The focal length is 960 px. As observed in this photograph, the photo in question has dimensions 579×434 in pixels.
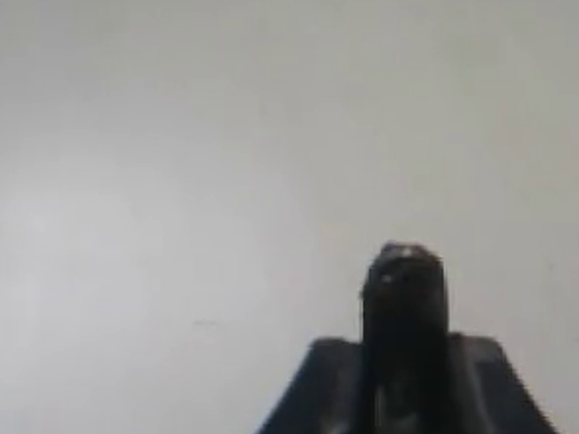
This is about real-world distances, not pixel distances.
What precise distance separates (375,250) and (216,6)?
182 millimetres

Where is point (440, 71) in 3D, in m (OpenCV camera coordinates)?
(0.086, -0.083, 0.543)

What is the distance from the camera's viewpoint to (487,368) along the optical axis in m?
0.106

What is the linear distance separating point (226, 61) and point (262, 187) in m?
0.087

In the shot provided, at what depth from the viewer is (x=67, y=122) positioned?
48.8 cm

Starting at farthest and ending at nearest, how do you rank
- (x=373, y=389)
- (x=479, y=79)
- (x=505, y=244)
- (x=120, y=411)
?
(x=479, y=79), (x=505, y=244), (x=120, y=411), (x=373, y=389)

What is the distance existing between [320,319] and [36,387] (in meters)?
0.119

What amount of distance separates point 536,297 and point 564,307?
1.4 centimetres

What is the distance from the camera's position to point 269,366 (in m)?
0.421

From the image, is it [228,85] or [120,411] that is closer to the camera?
[120,411]

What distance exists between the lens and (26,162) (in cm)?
47.1

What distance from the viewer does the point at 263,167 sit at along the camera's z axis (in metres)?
0.485

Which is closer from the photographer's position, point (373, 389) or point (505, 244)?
point (373, 389)

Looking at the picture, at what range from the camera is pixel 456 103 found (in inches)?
20.84

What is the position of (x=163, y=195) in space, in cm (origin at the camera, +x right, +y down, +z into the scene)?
(-5.9, -1.1, 46.8)

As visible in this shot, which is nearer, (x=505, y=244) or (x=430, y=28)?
(x=505, y=244)

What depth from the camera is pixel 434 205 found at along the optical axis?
484mm

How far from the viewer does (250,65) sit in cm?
52.6

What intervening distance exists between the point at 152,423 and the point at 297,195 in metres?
0.133

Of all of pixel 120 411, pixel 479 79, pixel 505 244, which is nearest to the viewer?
pixel 120 411

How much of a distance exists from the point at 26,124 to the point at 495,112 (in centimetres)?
24.4

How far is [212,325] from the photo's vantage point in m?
0.429

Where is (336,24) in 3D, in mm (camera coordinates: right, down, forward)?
(27, -111, 555)
